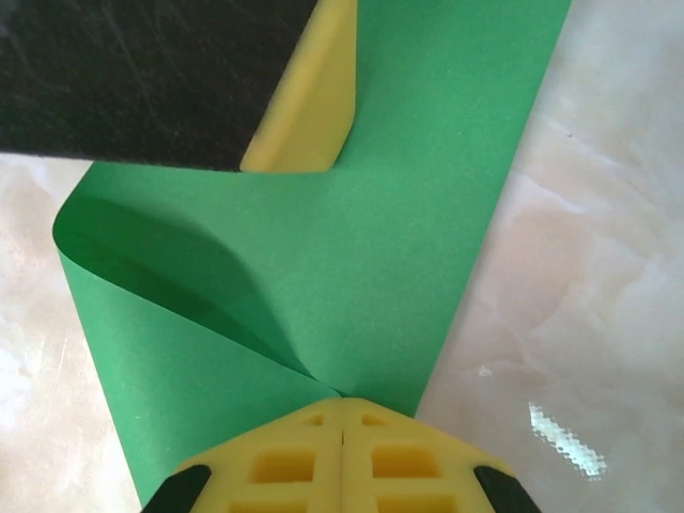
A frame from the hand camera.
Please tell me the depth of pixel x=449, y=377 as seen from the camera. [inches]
3.7 inches

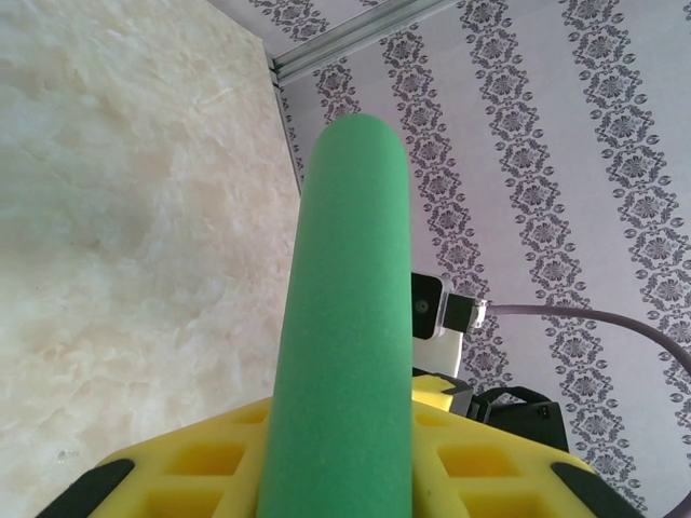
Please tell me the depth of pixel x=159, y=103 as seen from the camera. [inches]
17.3 inches

